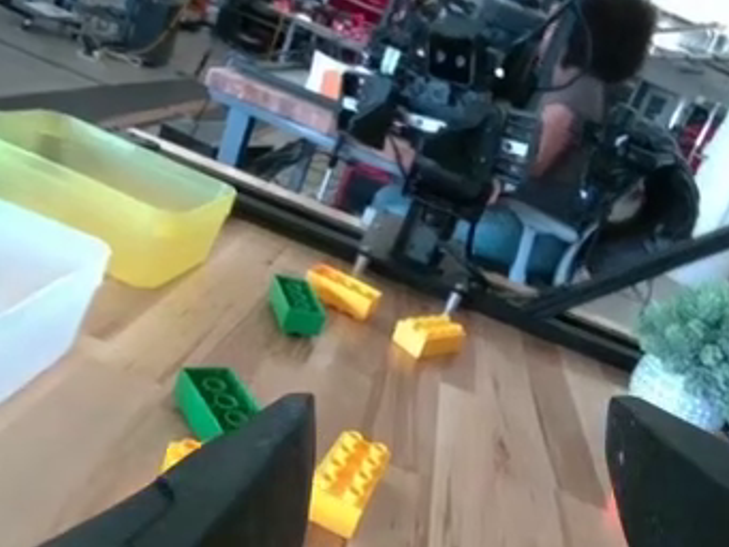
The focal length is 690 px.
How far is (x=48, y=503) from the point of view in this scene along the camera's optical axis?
31.1cm

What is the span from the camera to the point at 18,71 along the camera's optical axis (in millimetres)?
3655

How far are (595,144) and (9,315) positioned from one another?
0.497 m

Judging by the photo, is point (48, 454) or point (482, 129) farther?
point (482, 129)

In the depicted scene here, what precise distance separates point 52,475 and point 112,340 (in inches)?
5.37

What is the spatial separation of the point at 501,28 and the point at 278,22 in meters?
3.713

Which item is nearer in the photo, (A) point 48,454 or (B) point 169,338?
(A) point 48,454

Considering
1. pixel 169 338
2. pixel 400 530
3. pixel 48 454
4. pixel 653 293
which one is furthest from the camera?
pixel 653 293

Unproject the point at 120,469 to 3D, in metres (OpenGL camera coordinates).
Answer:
(-0.120, -0.097, -0.347)

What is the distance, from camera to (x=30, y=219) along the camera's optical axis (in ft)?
1.384

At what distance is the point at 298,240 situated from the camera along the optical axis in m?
0.768

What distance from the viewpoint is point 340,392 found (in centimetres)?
49.4

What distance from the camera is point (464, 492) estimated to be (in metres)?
0.432

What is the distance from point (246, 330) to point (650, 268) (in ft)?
1.381

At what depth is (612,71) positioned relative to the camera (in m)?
0.605

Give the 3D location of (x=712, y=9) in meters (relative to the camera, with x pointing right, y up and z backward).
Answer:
(1.878, 1.420, -3.655)

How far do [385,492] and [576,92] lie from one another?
1.228 ft

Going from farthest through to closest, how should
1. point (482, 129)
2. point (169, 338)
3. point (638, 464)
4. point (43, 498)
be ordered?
point (482, 129) > point (169, 338) > point (43, 498) > point (638, 464)

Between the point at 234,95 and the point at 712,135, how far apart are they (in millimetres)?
3044

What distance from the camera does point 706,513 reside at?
7.5 cm

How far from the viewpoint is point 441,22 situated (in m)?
0.546

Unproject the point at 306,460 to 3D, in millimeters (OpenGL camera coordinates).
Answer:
(-8, -26, -95)
